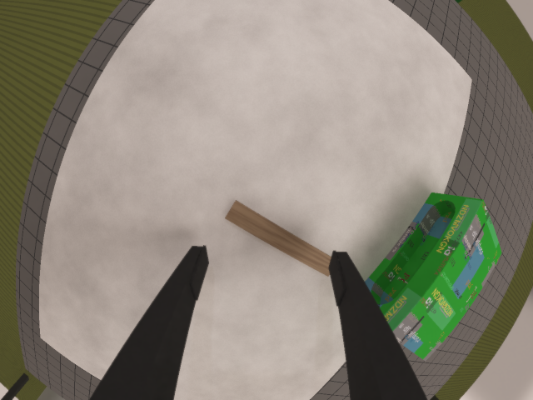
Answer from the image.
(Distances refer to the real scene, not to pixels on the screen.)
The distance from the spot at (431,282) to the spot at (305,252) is 9.7cm.
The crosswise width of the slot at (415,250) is 3.1cm.
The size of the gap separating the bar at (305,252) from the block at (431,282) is 3.5cm.
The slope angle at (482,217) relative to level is 0°.
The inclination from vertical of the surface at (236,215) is 90°.
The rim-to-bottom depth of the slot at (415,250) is 1.6cm.
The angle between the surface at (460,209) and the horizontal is 90°.
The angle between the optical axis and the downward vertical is 9°.
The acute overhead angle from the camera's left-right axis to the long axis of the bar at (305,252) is 32°.
